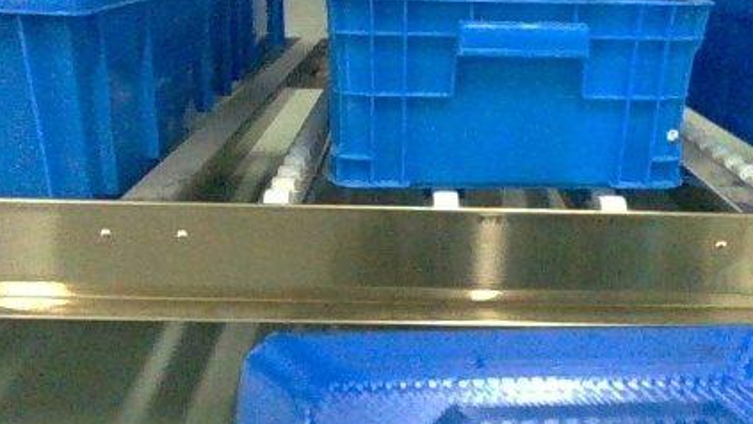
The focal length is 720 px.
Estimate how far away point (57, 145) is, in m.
0.518
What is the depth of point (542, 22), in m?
0.564
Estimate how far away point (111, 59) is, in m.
0.555
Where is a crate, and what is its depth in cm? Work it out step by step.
Pixel: (481, 77)
Opposite edges: (331, 77), (686, 77)
Size in the image = 686 − 331 = 355 px
Physical size ≈ 29.4 cm
Depth = focal length × physical size ÷ size in the image = 720 × 29.4 ÷ 355 = 59.6 cm
